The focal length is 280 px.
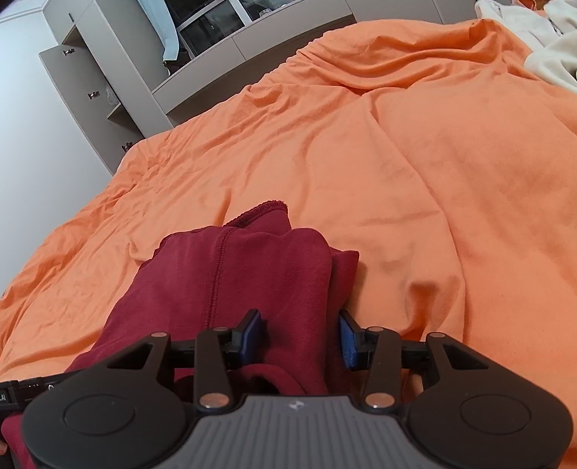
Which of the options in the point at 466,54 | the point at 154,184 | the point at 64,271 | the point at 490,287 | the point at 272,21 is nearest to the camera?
the point at 490,287

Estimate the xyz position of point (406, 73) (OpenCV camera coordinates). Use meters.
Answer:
(0.227, -0.318, 0.452)

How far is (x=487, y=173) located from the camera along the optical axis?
157mm

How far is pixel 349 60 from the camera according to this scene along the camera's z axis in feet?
1.826

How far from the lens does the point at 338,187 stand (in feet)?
0.895

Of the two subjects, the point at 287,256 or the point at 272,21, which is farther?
the point at 272,21

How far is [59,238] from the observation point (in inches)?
30.56

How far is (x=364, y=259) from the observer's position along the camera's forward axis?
7.36 inches

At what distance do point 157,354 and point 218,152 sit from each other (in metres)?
0.662

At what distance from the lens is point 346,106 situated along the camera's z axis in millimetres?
496

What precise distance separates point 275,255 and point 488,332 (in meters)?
0.122

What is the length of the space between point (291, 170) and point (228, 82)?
1644mm

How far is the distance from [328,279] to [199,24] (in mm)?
2662

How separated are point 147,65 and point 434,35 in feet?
6.337

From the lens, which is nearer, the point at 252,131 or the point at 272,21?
the point at 252,131

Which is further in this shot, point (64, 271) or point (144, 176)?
point (144, 176)

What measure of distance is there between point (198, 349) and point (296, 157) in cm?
32.5

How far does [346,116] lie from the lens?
0.423 m

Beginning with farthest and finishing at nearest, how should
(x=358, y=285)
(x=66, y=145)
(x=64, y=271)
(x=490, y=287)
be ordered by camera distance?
(x=66, y=145) → (x=64, y=271) → (x=358, y=285) → (x=490, y=287)

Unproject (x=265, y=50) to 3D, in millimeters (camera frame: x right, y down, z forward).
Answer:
(-139, -1054, 1363)

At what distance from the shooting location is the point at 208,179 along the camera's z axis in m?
0.526

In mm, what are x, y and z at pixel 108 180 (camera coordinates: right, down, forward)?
(-1345, -422, 1773)

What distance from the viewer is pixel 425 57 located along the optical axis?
0.439m
